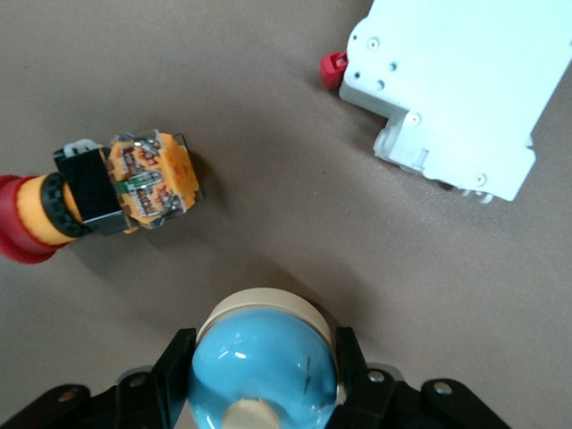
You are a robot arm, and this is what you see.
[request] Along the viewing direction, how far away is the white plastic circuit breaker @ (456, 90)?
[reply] About 10.5 centimeters.
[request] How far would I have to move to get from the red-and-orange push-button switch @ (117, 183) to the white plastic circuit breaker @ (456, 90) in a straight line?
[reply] About 12.0 centimeters.
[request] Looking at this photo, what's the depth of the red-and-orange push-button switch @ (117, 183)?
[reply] About 12.9 centimeters.
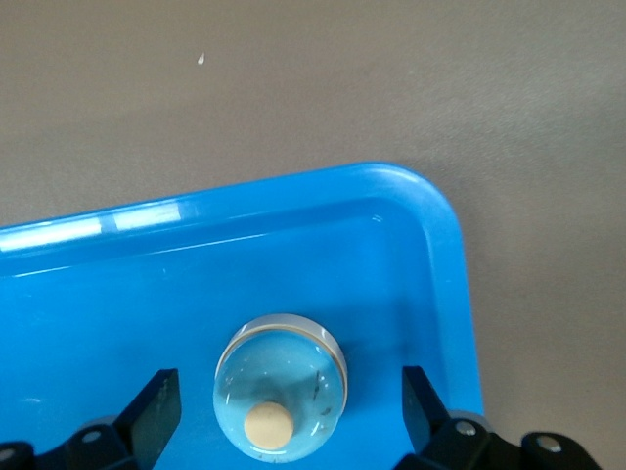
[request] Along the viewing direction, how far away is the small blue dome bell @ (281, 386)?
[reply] About 15.7 centimeters.
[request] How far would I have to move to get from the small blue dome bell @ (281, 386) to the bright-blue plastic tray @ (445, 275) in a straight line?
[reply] About 8.1 centimeters.
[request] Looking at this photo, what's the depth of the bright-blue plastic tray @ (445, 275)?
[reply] About 15.3 centimeters.
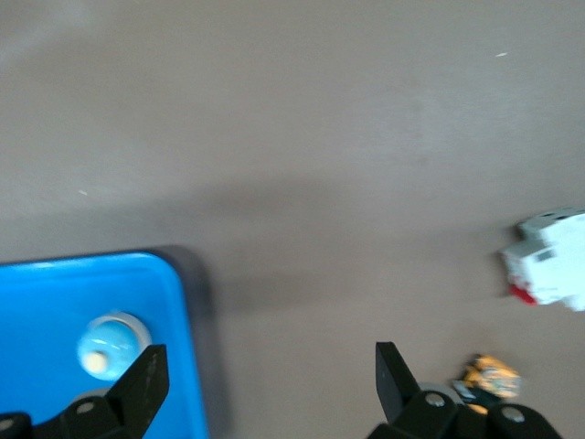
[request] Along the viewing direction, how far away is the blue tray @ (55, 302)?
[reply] About 36.8 centimeters.
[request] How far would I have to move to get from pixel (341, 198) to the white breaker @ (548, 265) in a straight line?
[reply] About 17.9 centimeters.
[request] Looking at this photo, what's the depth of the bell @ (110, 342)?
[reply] About 33.1 centimeters.
